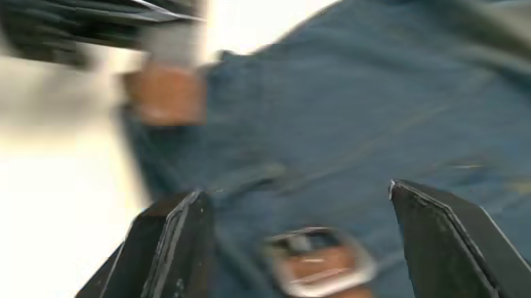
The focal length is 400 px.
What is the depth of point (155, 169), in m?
0.238
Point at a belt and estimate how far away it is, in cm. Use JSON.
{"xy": [321, 267], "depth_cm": 18.1}
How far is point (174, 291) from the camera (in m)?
0.061
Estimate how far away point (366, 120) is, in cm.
26.5
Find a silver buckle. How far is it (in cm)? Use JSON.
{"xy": [296, 241], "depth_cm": 19.6}
